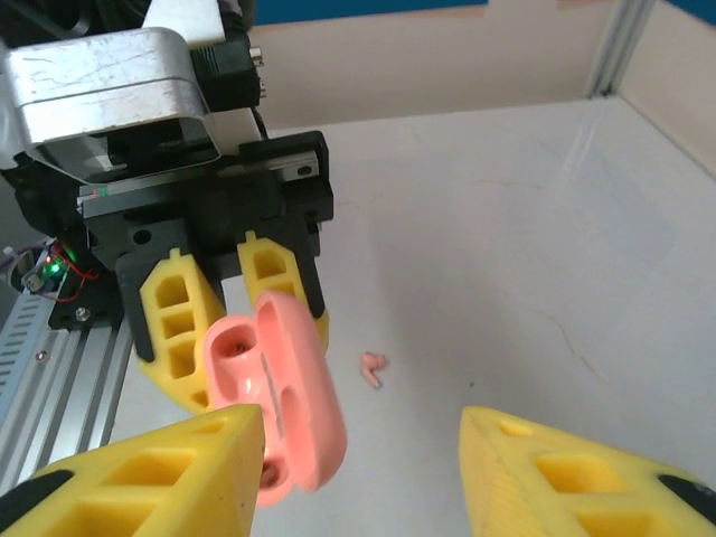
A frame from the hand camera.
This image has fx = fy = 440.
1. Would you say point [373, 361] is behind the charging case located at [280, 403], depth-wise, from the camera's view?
Yes
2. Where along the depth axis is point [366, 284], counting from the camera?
18 inches
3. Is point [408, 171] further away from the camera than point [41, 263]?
Yes
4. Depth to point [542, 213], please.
21 inches
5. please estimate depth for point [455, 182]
22 inches
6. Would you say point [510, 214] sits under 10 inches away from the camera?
No
